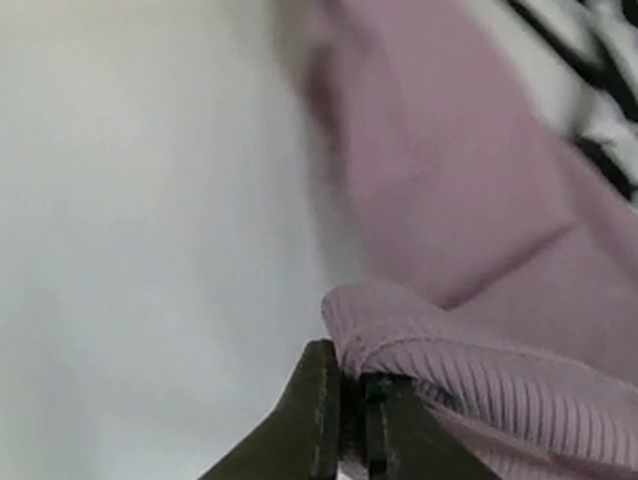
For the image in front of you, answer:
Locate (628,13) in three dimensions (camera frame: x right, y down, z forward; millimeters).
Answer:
(177, -129, 461)

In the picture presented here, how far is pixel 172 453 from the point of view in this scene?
367 mm

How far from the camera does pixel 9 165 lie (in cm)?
37.6

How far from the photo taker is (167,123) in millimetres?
398

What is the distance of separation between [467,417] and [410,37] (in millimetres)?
271

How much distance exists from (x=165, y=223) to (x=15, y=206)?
0.065 metres

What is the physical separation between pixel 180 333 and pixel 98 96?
11.7cm

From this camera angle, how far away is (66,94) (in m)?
0.389

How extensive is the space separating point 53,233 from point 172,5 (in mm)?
127

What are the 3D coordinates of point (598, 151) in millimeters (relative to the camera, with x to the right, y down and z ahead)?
(152, -48, 438)

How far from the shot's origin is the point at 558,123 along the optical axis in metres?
0.453

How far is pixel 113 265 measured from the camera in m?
0.378

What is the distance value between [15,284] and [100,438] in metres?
0.076

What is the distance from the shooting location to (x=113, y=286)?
1.233ft

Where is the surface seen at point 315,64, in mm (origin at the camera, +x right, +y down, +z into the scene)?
(-1, -89, 421)

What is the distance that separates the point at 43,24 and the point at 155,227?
0.109m

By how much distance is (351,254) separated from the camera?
0.407 metres

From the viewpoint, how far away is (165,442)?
14.47 inches
